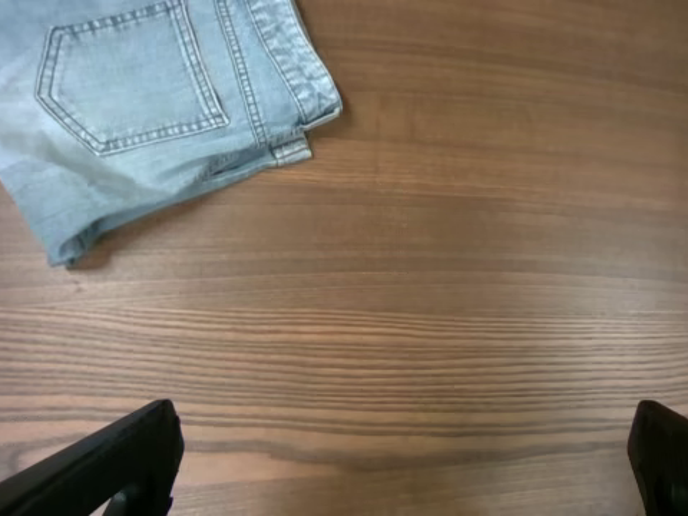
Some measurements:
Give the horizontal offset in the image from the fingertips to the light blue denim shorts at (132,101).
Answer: left 0.231 m
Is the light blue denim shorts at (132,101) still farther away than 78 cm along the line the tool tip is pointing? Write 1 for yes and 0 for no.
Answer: 0
